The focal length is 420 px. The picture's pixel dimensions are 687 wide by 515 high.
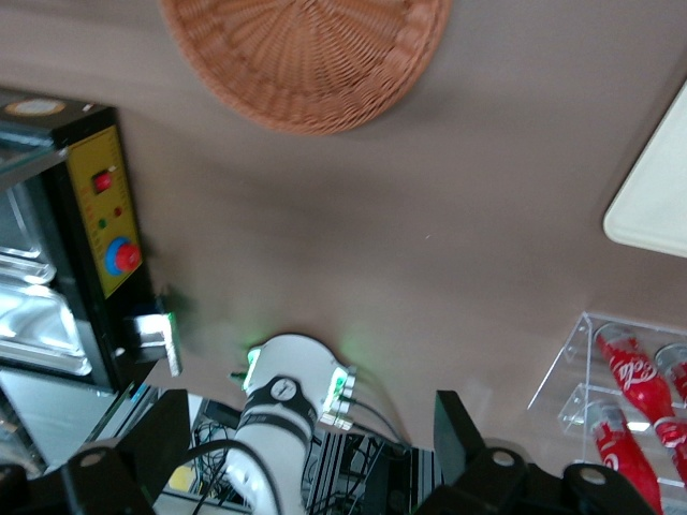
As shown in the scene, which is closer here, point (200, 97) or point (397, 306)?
point (200, 97)

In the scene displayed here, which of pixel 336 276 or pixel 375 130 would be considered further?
pixel 336 276

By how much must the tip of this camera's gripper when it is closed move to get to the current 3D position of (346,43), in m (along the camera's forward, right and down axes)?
(0.300, 0.012, -0.298)

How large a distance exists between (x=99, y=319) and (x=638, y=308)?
0.790m

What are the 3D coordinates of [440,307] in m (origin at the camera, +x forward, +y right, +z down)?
(0.659, 0.149, 0.070)

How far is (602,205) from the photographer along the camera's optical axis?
1.722 feet

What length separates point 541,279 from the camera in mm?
600

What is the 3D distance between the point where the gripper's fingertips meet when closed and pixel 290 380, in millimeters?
518

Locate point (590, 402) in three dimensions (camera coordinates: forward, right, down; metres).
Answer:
(0.676, 0.400, 0.229)

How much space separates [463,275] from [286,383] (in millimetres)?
319

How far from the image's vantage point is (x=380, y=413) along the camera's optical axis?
32.83 inches

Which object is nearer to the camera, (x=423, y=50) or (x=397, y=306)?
(x=423, y=50)

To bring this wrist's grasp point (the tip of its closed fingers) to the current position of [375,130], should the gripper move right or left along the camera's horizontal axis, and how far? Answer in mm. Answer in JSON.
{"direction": "right", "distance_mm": 48}

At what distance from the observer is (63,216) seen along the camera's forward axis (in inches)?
20.05

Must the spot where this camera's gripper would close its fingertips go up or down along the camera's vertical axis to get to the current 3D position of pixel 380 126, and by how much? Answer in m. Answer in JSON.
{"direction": "up", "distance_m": 0.223}

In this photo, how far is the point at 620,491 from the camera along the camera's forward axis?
3.58 inches

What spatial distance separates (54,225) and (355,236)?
0.389 m

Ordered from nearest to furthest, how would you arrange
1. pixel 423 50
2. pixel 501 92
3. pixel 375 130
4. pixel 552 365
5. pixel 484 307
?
pixel 423 50 → pixel 501 92 → pixel 375 130 → pixel 484 307 → pixel 552 365

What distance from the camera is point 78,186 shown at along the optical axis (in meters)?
0.514

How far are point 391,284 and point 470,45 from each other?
0.343 metres

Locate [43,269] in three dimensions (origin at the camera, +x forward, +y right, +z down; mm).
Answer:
(585, -429, 9)

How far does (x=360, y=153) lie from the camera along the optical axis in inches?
21.34

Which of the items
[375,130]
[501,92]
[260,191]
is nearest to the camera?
[501,92]

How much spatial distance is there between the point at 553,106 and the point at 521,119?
36 mm

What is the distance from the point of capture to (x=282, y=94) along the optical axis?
0.494 meters

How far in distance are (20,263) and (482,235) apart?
25.75 inches

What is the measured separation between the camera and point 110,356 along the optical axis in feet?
2.169
